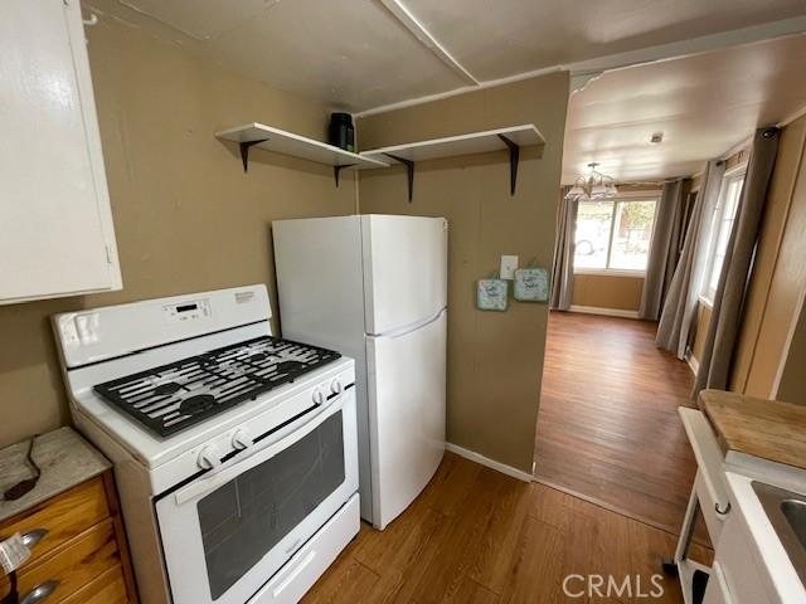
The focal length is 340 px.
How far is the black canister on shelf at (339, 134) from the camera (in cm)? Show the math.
Endpoints: (341, 111), (341, 149)
Real span ≈ 21.0 cm
Span in the image = 149 - 111 = 38 px
Depth = focal length × real span / span in the image = 340 × 21.0 / 38 = 187.9 cm
